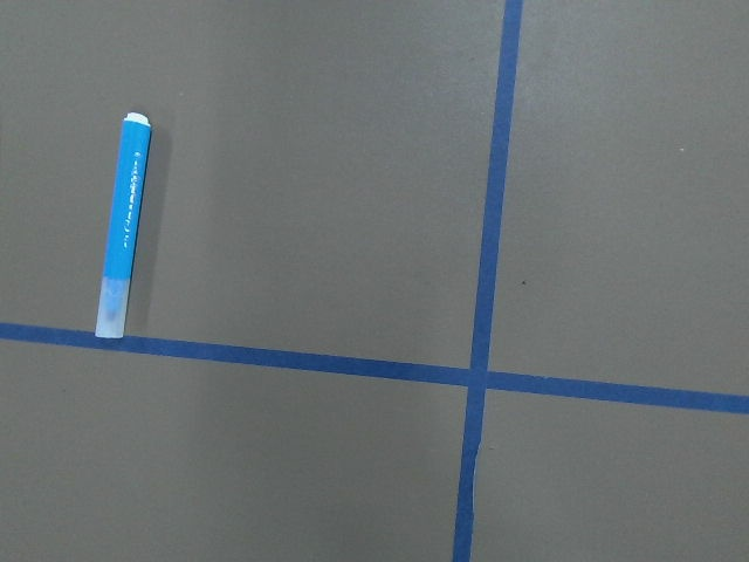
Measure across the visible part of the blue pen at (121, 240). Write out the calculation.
Real span ≈ 13.4 cm
Endpoints: (108, 338), (138, 114)
Span in pixels = sqrt((138 - 108)^2 + (338 - 114)^2) = 226 px
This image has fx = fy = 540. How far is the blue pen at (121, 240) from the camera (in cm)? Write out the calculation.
Depth = focal length * real span / span in pixels = 540 * 13.4 / 226 = 32.0 cm
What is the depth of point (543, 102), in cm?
31.1
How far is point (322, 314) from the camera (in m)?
0.32
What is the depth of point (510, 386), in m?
0.31
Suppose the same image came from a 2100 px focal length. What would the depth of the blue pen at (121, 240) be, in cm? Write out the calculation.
Depth = focal length * real span / span in pixels = 2100 * 13.4 / 226 = 124.5 cm
